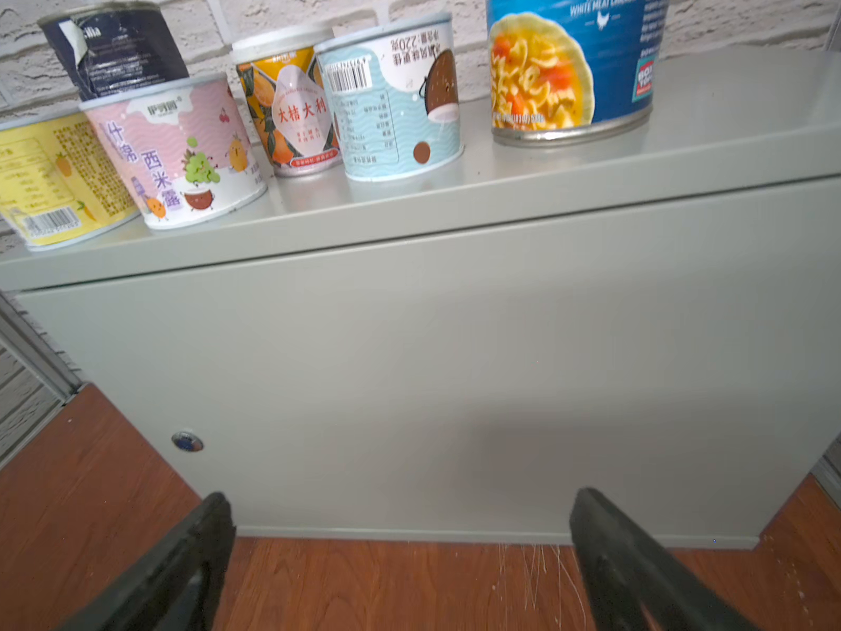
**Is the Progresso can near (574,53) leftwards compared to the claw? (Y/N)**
N

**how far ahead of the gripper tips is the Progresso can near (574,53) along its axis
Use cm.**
12.8 centimeters

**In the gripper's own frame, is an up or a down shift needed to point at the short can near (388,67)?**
up

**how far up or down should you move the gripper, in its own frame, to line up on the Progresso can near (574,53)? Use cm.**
11.1 centimeters up

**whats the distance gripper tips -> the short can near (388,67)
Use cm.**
17.2 centimeters

